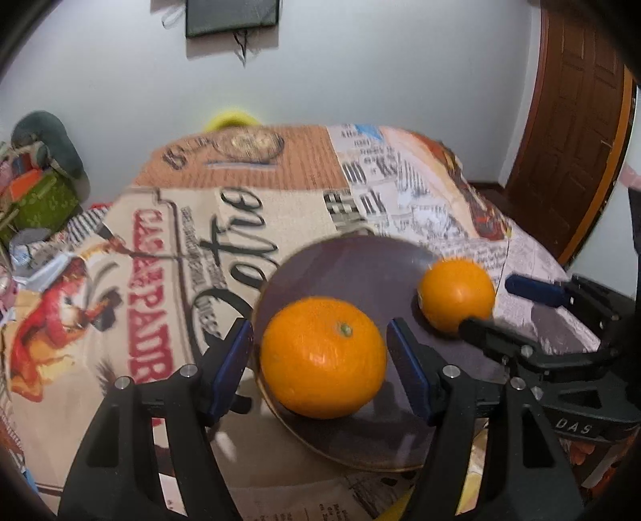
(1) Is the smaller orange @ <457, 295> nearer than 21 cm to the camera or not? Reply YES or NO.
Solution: YES
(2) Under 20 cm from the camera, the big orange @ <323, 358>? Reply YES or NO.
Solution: YES
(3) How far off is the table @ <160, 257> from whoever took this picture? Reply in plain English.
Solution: About 21.7 cm.
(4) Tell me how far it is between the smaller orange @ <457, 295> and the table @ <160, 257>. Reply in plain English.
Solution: roughly 26.9 cm
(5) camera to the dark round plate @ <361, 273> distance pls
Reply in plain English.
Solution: Its depth is about 20.4 cm.
